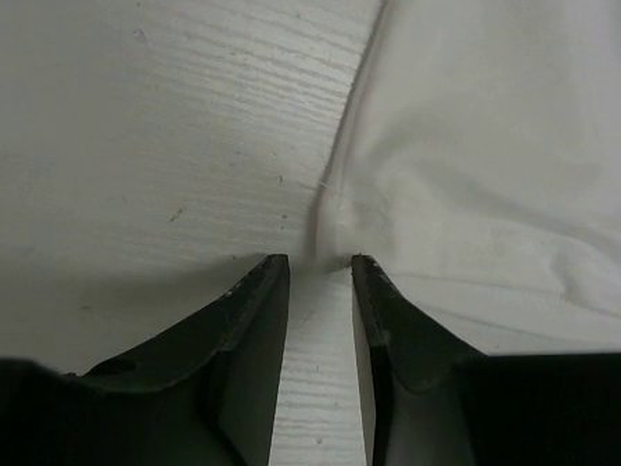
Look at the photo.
**What's the depth to the surface at column 322, row 128?**
The camera sees the surface at column 322, row 128 at a depth of 15.3 centimetres.

**Estimate the camera's range to the surface at column 588, row 154.**
The depth of the surface at column 588, row 154 is 19.2 centimetres.

**8 centimetres: is the surface at column 122, row 278 farther than that from the camera? Reply YES or NO.**
YES.

**Report the depth difference of the surface at column 309, row 193 with respect to the surface at column 153, row 83.**
From the viewpoint, the surface at column 309, row 193 is farther than the surface at column 153, row 83 by approximately 2.0 centimetres.

**What is the depth value of the surface at column 171, row 82?**
The camera's distance to the surface at column 171, row 82 comes out to 13.6 centimetres.

**What's the z-distance of the surface at column 71, row 332 from the camera?**
The camera's distance to the surface at column 71, row 332 comes out to 13.8 centimetres.

**Can you measure the surface at column 171, row 82 to the surface at column 153, row 83?**
Measured in 3D, the distance from the surface at column 171, row 82 to the surface at column 153, row 83 is 0.4 centimetres.

